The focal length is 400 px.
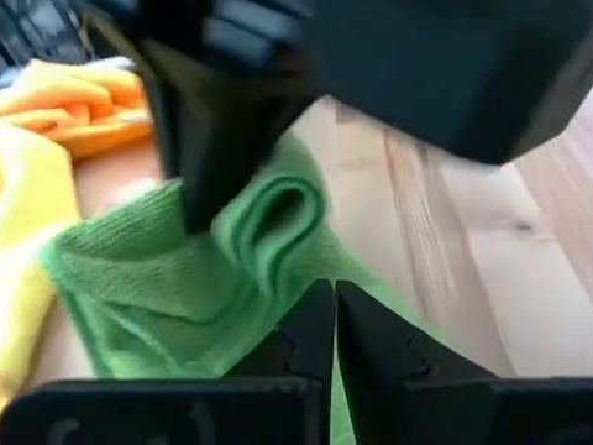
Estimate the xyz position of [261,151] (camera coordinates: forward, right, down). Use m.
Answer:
(0.133, -0.012, -0.024)

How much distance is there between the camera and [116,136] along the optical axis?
11.60 inches

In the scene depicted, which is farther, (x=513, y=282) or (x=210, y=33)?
(x=513, y=282)

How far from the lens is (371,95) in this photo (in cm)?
5.8

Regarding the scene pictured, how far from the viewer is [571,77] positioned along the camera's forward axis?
5.2 cm

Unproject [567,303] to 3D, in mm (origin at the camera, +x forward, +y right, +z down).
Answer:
(133, 91, 27)

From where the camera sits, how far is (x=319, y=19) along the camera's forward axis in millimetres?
61

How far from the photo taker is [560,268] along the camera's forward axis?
0.469ft

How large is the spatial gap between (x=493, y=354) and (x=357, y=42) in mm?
110

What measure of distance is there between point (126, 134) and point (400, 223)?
0.717ft

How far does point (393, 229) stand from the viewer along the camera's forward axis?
177 millimetres

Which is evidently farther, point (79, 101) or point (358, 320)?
point (79, 101)

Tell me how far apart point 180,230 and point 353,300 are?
76mm

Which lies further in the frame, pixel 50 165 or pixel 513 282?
pixel 50 165

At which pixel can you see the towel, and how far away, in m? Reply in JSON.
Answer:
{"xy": [267, 223], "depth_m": 0.136}

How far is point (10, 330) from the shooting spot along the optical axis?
0.161 metres

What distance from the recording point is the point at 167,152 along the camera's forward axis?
0.134 meters

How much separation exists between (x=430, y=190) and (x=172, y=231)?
0.120 metres
